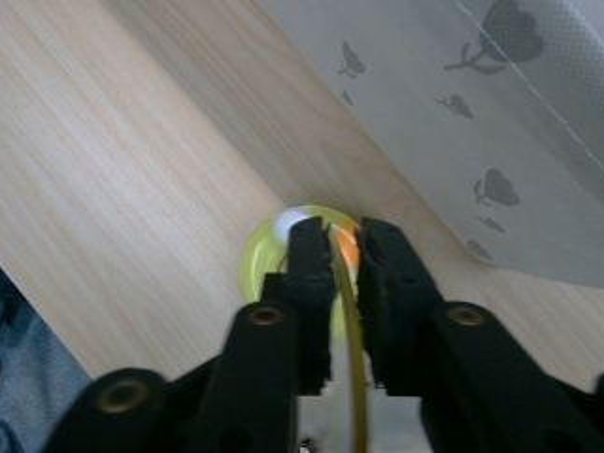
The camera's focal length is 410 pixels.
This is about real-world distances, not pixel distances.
- straight-line distance the point at 410,306 to the point at 444,129: 12.0 centimeters
- line length the point at 270,108 to the point at 484,123: 17.9 centimeters
- the point at 380,253 depth estimate: 9.3 centimeters
- the point at 191,250 distance from viewpoint: 29.7 centimeters
- depth at the point at 444,129: 17.6 centimeters
